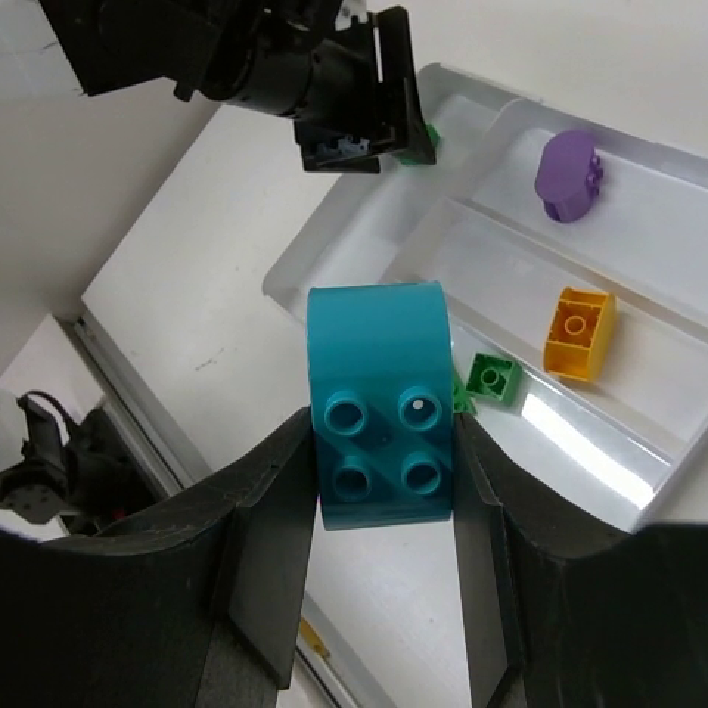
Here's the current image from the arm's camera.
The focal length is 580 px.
> To place the cyan lego seen at (378, 387) at the orange lego seen at (578, 334), which direction across the image would it travel, left or right?
Right.
> Is the width of the orange lego seen at (578, 334) shorter than 3 inches?
Yes.
> quick depth q: does the cyan lego seen at (378, 387) need to go farther from the cam or closer to the cam to get to the orange lego seen at (578, 334)?
Farther.
